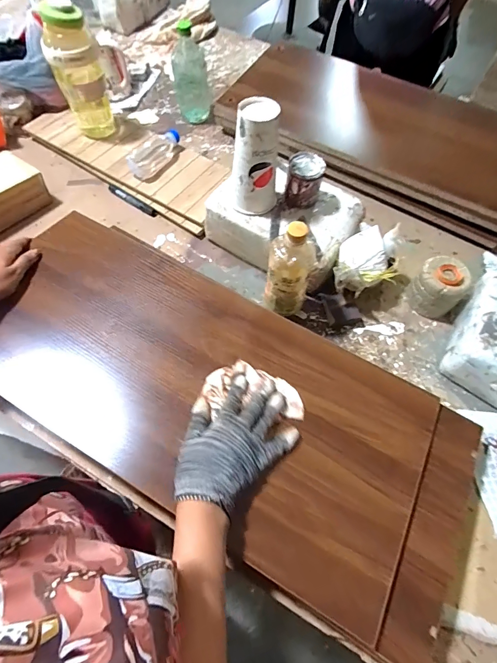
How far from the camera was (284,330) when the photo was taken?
0.57 m

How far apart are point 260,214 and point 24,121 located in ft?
2.30

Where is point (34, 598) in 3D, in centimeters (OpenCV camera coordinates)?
(-11.1, 13.9, 18.7)

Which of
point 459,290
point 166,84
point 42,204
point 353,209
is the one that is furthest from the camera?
point 166,84

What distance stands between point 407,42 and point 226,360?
4.567ft

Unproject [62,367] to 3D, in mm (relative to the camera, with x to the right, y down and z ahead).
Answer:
(-263, 51, 510)

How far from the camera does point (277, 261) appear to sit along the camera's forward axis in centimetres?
56.0

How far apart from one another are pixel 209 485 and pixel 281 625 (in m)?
1.05

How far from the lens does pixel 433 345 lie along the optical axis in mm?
679

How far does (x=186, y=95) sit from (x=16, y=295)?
676 millimetres

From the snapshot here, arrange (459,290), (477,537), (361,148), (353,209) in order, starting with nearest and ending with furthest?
(477,537) → (459,290) → (353,209) → (361,148)

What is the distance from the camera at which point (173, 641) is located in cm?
22.5

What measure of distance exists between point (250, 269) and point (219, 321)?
21.0cm

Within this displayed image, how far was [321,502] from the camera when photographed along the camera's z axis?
445mm

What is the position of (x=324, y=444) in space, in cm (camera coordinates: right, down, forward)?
(10.2, 15.2, 48.4)

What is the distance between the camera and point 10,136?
3.017 ft

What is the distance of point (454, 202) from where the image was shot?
2.514 ft

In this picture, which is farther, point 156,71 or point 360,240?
point 156,71

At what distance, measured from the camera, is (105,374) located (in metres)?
0.51

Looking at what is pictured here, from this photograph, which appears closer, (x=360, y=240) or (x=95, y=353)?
(x=95, y=353)

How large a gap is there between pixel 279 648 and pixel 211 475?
1.13 m

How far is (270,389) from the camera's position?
1.619 feet

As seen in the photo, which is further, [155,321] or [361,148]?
[361,148]
